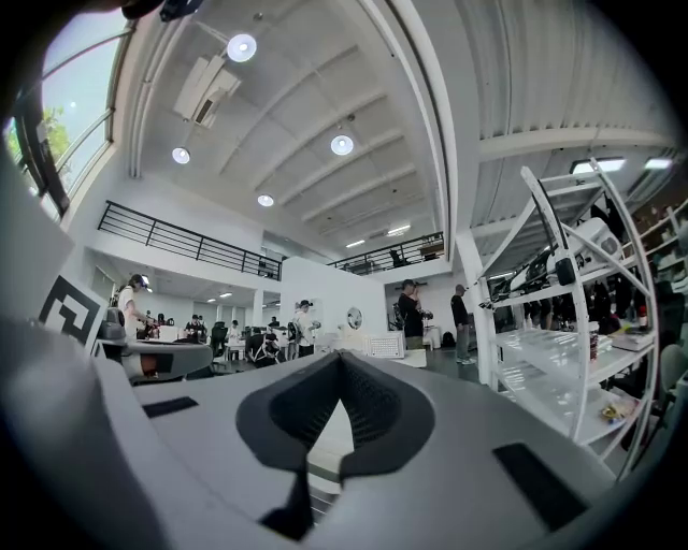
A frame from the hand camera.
what is distance of point (210, 182) to the camera
Round it.
Answer: Roughly 14 feet from the viewpoint.
Measure point (210, 182) to point (481, 345), straight line. Round it.
Answer: Around 27 feet.
Which one's further back, point (302, 219) or point (481, 345)?
Answer: Point (302, 219) is the more distant one.
